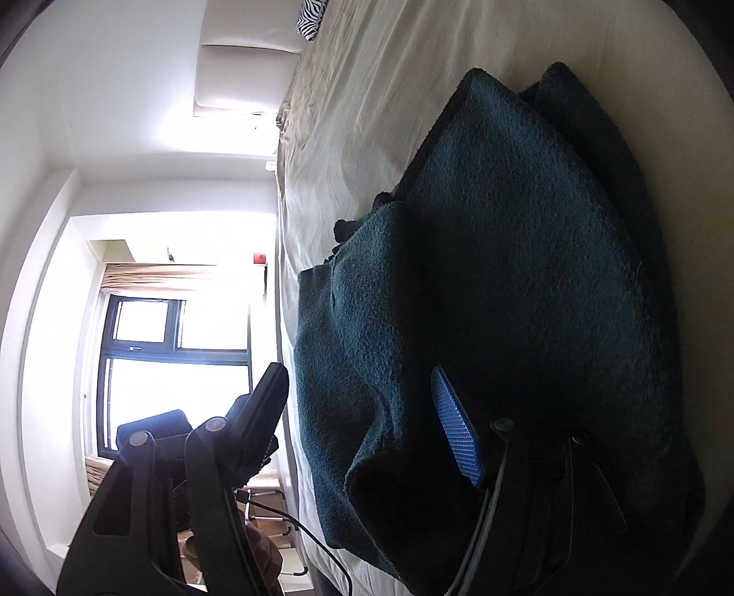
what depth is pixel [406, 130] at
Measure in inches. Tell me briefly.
Maybe 8 inches.

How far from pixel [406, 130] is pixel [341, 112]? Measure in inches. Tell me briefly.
Approximately 9 inches.

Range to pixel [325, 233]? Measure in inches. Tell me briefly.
15 inches, roughly.

